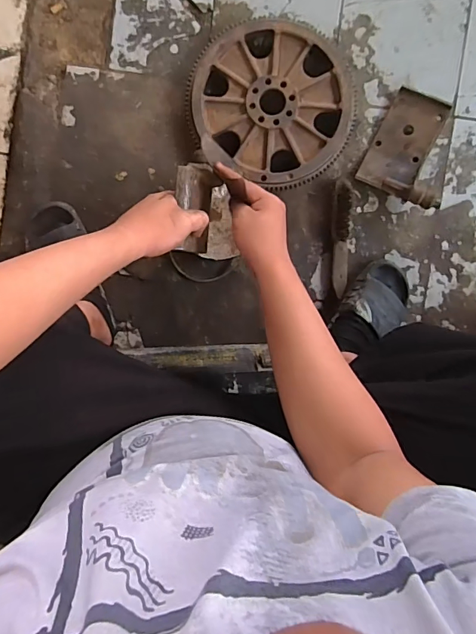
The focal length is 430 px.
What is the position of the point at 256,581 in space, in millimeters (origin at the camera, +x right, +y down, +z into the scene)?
(9, 149, 256)

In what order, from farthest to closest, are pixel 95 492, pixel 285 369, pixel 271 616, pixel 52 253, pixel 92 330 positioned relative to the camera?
pixel 92 330
pixel 285 369
pixel 52 253
pixel 95 492
pixel 271 616

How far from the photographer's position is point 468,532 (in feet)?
0.990

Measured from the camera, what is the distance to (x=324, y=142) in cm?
79.9

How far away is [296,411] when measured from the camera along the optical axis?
0.490m

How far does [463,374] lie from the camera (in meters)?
0.496

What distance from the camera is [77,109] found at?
2.601ft

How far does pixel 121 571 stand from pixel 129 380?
0.341 m

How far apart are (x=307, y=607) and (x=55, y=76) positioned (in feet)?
2.989

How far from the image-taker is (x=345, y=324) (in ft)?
2.681

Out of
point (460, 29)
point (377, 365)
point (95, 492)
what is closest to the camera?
point (95, 492)

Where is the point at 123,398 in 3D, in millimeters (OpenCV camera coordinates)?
(-151, 106, 564)

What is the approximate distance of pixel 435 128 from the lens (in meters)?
0.822

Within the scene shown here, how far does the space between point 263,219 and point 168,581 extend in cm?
39.4

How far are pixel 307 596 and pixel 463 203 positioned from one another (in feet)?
2.675

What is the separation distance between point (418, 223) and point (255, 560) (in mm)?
766

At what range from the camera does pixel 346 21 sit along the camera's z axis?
0.801 meters

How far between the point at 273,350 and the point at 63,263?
26.1 centimetres

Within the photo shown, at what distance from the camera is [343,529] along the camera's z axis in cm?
29.5

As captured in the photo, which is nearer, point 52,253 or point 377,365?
point 52,253

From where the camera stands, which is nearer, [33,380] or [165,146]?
[33,380]

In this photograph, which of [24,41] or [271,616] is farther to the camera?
[24,41]

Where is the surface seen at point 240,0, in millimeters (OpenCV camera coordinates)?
(4, -611, 791)
